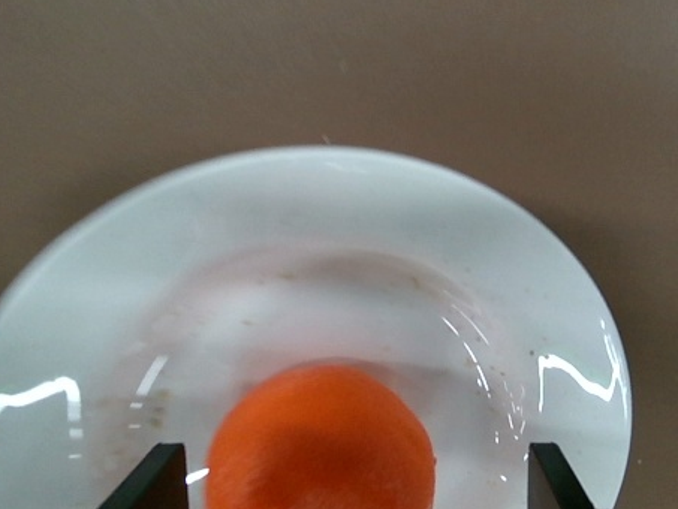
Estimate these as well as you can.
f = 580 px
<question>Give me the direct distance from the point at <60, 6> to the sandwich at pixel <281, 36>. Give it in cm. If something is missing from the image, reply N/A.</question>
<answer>N/A</answer>
<question>Locate an orange and estimate the distance from the camera (cm). If something is missing from the image, reply N/A.</question>
<answer><321, 473>, 17.0 centimetres</answer>
<question>Based on this photo, what's the distance between the point at <490, 291> and the point at <90, 407> in cm?</question>
<answer>approx. 14.7 centimetres</answer>
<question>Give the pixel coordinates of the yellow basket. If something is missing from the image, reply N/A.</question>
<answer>N/A</answer>
<question>Please tell me the depth of the point at <461, 342> as seen from the camera. Give it in cm.</question>
<answer>approx. 21.8 centimetres</answer>
<question>Locate a plate and estimate the distance from the camera (cm). If something is missing from the image, reply N/A.</question>
<answer><78, 306>, 19.3 centimetres</answer>
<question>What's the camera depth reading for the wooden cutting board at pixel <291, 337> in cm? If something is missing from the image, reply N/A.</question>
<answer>N/A</answer>
